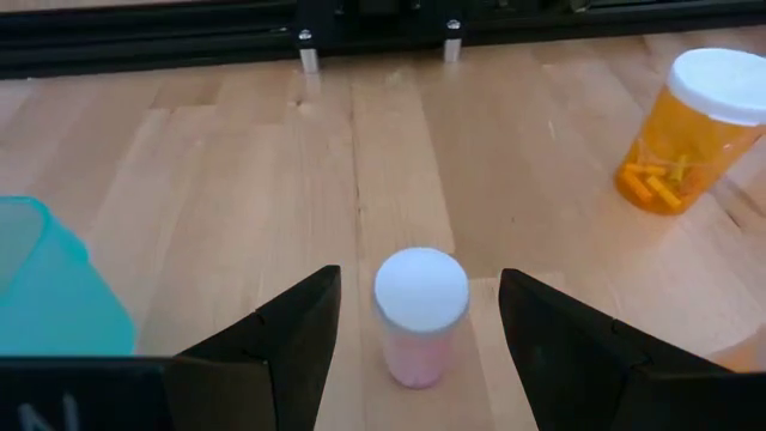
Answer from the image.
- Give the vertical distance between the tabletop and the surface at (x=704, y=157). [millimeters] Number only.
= 39
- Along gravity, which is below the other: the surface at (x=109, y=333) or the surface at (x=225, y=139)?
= surface at (x=225, y=139)
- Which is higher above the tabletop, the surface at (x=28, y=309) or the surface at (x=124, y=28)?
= surface at (x=28, y=309)
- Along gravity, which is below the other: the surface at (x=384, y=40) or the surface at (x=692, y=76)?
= surface at (x=384, y=40)
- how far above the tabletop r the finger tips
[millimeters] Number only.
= 60
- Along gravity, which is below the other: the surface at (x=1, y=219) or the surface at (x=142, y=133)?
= surface at (x=142, y=133)
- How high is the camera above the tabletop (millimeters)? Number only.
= 158
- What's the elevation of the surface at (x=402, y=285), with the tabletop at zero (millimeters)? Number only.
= 58
